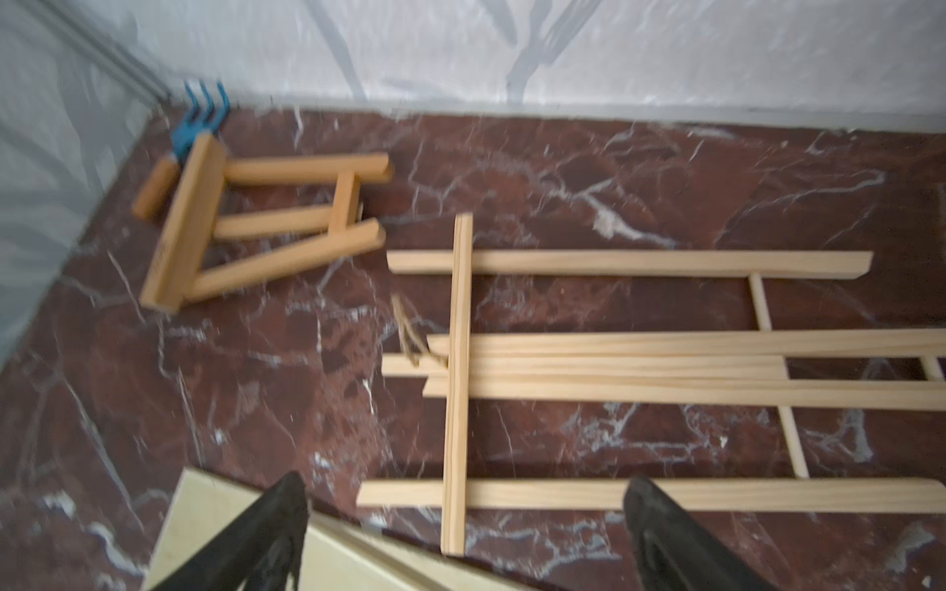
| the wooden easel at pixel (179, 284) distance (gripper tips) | 15 inches |
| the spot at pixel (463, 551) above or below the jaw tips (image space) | below |
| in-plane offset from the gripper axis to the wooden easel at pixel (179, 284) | 12 inches left and 2 inches down |
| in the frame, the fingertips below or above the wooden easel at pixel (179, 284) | below |
